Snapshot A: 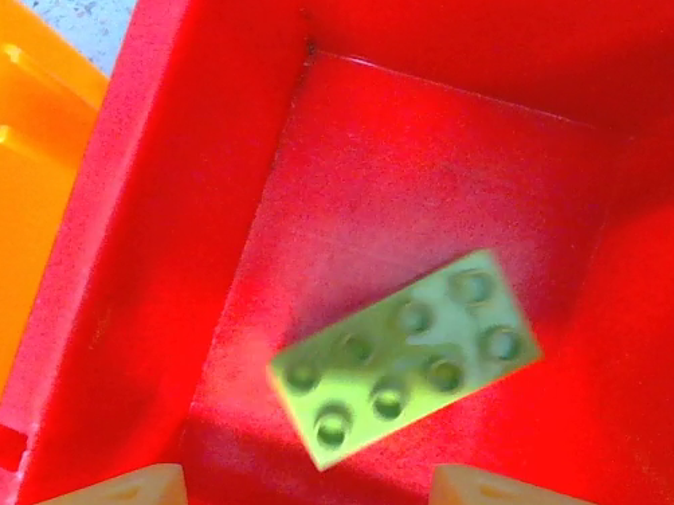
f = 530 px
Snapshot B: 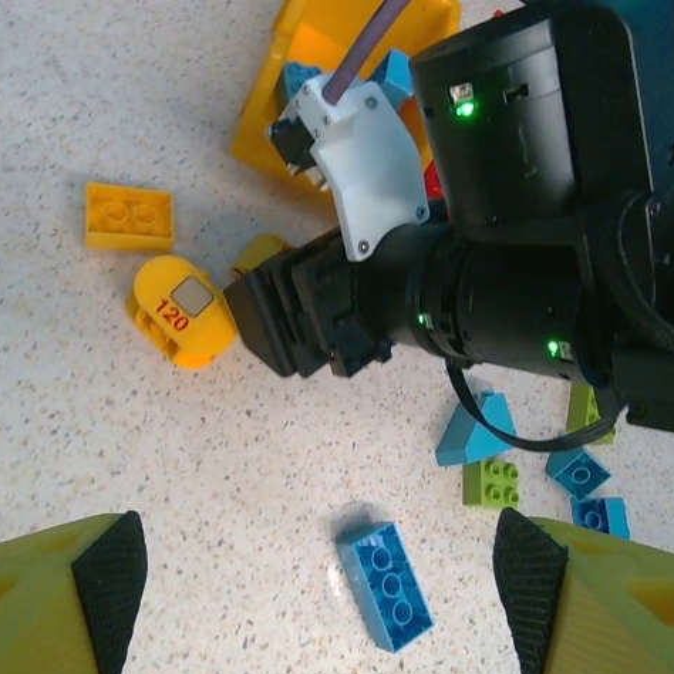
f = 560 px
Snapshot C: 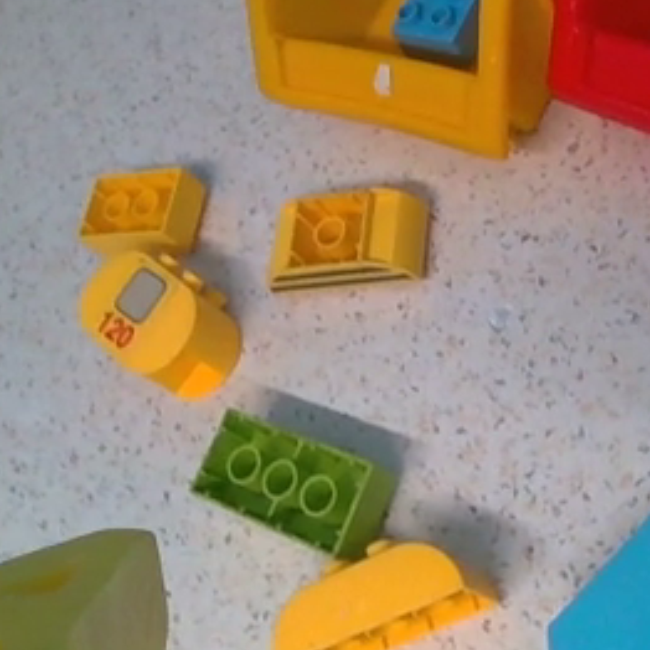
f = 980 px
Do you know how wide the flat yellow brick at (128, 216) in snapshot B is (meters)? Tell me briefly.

Close to 0.048 m.

